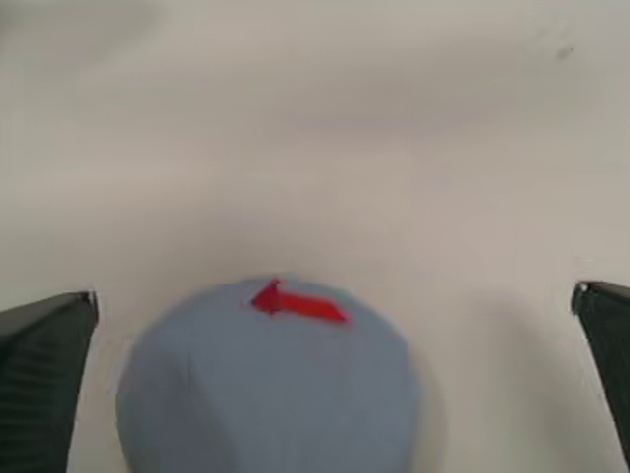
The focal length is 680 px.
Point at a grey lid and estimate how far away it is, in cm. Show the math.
Position in the image: (269, 410)
Endpoints: (117, 417), (420, 417)
Size in the image = 420 - 117 = 303 px
True size: about 4.6 cm
Depth = focal length * true size / size in the image = 680 * 4.6 / 303 = 10.3 cm
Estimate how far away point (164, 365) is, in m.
0.11
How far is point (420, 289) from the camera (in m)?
0.13
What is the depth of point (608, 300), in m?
0.09
